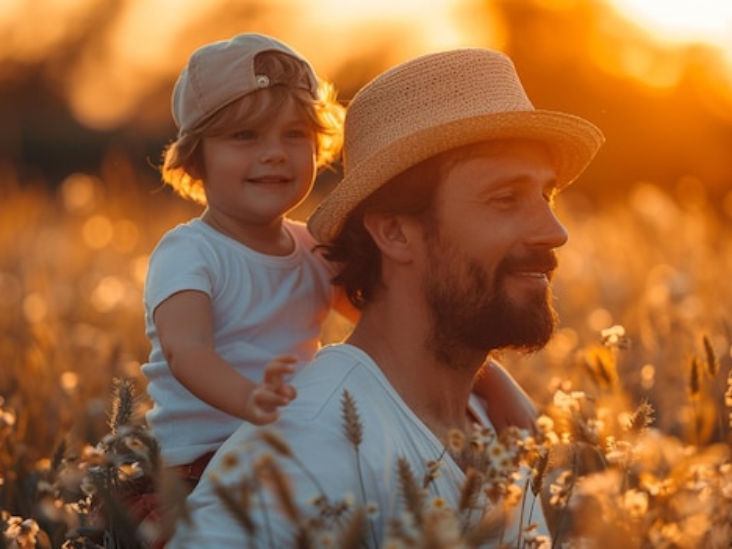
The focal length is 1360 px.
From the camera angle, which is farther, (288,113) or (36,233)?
(36,233)

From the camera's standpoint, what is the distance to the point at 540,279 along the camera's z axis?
144 inches

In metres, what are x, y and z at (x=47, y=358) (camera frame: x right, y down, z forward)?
(-1.51, 0.40, 6.41)

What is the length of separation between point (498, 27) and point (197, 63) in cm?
2251

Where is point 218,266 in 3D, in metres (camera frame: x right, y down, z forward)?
(-0.42, -0.02, 3.85)

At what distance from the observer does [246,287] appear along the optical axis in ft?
12.8

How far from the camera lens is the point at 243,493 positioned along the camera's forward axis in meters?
2.22

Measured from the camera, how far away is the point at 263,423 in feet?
9.86

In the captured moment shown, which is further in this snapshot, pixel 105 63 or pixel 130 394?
pixel 105 63

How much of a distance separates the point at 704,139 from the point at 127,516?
19.6m

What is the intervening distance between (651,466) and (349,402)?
653mm

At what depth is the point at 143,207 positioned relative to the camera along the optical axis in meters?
16.7

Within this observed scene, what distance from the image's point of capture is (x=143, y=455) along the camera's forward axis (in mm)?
2837

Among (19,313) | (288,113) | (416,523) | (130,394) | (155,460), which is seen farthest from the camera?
(19,313)

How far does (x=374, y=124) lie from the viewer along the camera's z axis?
3.83 metres

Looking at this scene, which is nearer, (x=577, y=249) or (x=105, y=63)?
(x=577, y=249)

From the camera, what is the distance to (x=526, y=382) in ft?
21.9

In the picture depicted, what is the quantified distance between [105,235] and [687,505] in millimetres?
11392

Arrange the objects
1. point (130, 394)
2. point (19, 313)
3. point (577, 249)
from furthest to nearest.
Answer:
point (577, 249), point (19, 313), point (130, 394)

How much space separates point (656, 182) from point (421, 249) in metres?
22.1

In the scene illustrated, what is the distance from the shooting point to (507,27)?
1077 inches

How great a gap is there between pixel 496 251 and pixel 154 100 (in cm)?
4110

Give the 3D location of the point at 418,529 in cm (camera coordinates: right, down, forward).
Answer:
(8, 40, 214)
